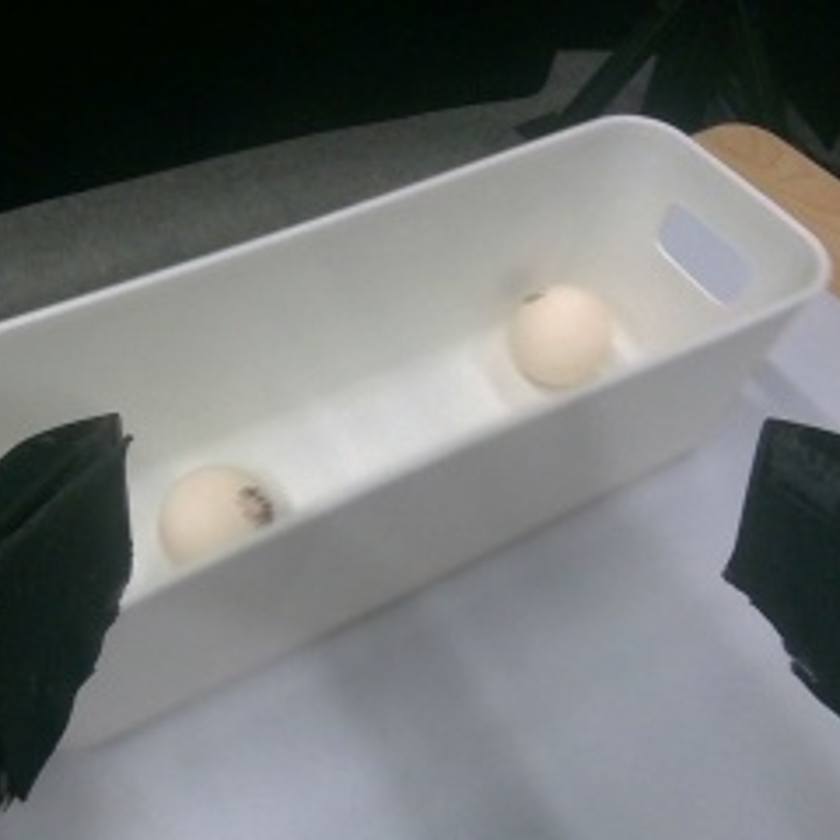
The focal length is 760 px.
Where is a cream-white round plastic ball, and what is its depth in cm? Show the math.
Location: (561, 337)
Edge pixels: (509, 336), (610, 336)
Apparent size = 610 - 509 = 101 px
Actual size: about 4.0 cm
Depth = focal length * actual size / apparent size = 760 * 4.0 / 101 = 30.1 cm
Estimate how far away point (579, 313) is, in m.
0.304
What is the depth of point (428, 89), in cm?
131.0
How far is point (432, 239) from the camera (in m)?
0.269
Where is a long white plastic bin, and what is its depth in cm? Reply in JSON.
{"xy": [299, 358], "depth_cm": 28.3}
